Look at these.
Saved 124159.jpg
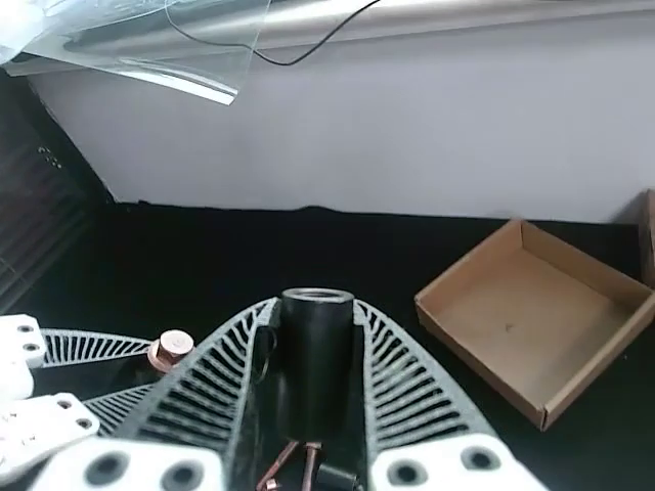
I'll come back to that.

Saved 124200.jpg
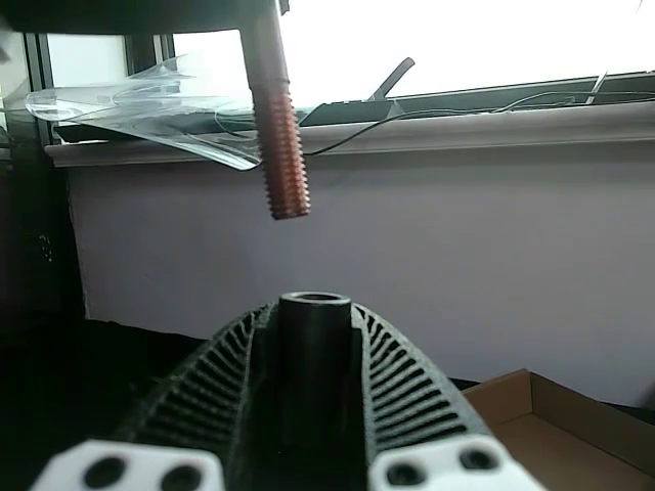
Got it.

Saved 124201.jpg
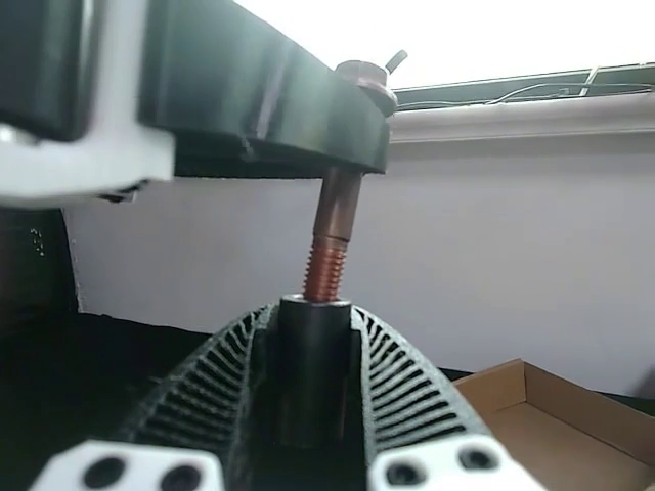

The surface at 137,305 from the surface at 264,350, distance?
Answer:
60.9 cm
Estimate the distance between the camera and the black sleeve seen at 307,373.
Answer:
12.1 cm
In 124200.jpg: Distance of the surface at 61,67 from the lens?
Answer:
64.5 cm
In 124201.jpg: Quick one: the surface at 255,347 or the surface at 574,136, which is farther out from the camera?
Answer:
the surface at 574,136
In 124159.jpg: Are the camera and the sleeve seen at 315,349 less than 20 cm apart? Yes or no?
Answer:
yes
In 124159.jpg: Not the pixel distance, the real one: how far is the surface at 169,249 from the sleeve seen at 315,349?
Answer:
61.3 cm
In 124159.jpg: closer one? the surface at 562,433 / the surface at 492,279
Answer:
the surface at 562,433
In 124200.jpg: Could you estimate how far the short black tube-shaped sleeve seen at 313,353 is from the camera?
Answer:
12.0 cm
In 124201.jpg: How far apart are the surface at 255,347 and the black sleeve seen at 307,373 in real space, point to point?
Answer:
1.7 cm
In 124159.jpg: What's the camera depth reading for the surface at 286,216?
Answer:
67.8 cm
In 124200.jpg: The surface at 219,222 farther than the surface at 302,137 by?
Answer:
9.9 cm
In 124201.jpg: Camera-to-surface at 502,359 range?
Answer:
48.0 cm
